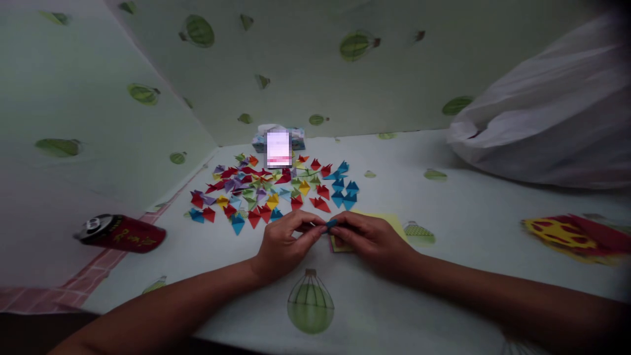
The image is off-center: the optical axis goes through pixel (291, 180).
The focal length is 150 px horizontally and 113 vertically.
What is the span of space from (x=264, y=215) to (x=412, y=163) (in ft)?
1.328

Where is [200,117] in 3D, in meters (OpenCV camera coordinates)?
(-0.342, -0.311, 0.575)

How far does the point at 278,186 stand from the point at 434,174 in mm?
366

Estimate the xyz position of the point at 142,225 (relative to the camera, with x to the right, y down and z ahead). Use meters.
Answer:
(-0.297, 0.118, 0.304)

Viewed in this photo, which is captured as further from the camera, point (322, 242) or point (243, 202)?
point (243, 202)

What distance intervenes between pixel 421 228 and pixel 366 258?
0.471ft

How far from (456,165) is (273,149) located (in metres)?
0.474

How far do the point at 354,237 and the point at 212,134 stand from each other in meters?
0.663

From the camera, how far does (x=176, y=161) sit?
48.1cm

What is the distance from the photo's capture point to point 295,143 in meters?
0.493

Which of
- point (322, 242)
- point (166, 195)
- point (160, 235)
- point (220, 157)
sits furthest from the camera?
point (220, 157)

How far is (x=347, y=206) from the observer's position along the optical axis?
0.321 m

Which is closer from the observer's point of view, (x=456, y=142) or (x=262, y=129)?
(x=456, y=142)

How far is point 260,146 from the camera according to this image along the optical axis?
527 millimetres

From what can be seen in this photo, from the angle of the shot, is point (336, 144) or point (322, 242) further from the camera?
point (336, 144)

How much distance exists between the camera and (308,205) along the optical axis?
33.7cm

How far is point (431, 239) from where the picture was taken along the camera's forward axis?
0.815 feet

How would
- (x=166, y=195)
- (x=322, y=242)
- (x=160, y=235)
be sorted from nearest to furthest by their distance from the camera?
(x=322, y=242) < (x=160, y=235) < (x=166, y=195)

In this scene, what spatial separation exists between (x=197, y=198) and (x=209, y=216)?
0.081m

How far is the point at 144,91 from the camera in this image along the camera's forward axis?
38.9 centimetres

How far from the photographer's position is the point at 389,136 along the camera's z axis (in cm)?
50.1

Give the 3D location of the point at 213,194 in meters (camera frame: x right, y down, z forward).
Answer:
(-0.213, 0.051, 0.417)

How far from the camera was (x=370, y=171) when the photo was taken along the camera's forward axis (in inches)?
15.43
